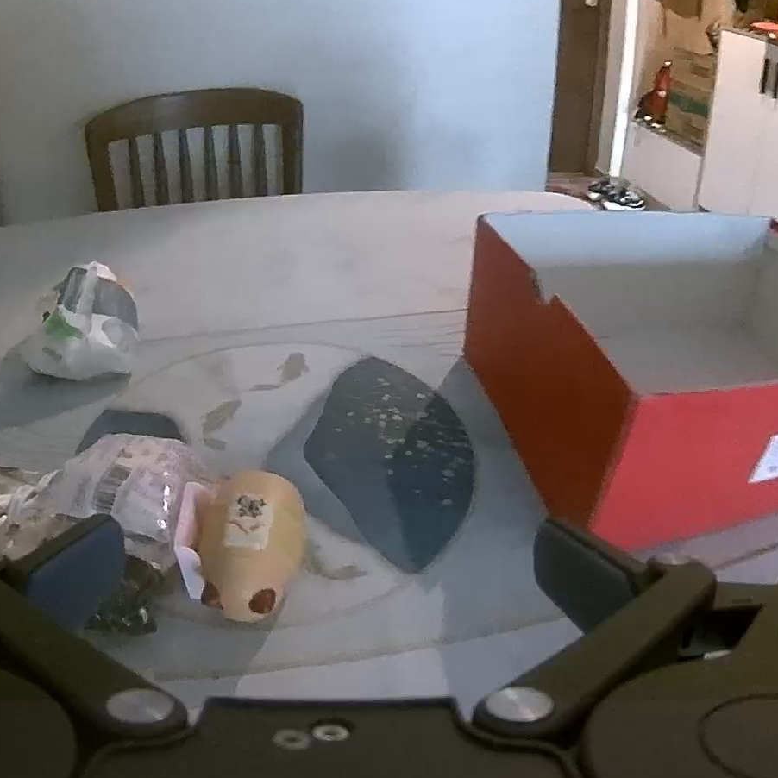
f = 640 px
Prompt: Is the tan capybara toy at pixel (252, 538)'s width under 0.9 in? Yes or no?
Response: no

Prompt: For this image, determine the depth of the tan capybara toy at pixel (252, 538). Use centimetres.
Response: 27.2 cm

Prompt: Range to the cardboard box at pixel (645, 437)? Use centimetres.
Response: 25.6 cm

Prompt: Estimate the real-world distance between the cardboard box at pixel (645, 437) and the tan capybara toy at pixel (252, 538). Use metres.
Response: 0.178 m

